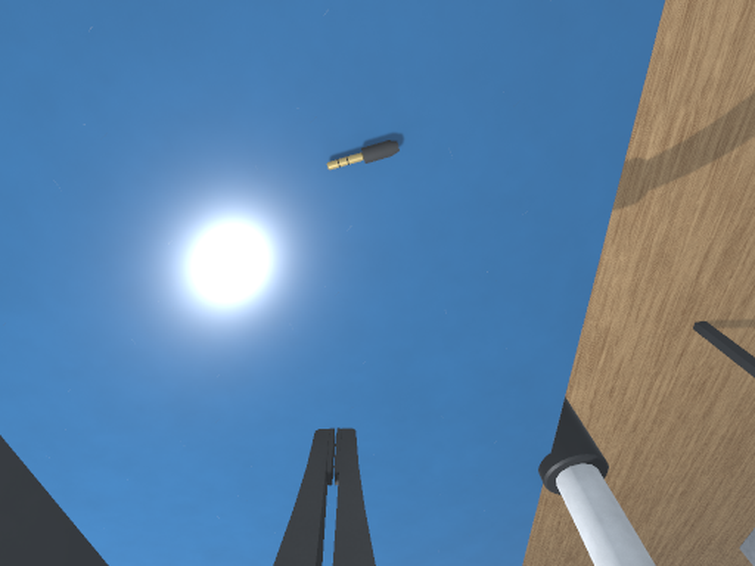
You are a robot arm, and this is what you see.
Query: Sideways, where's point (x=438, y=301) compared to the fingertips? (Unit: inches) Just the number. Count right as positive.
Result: 3
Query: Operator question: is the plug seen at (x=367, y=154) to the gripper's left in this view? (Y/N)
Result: N.
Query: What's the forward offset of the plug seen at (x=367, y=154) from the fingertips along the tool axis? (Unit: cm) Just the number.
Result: 23
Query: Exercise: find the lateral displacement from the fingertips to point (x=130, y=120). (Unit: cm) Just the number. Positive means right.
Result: -16
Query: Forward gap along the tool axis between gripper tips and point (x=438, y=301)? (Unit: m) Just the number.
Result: 0.24
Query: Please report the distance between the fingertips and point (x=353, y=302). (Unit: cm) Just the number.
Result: 26
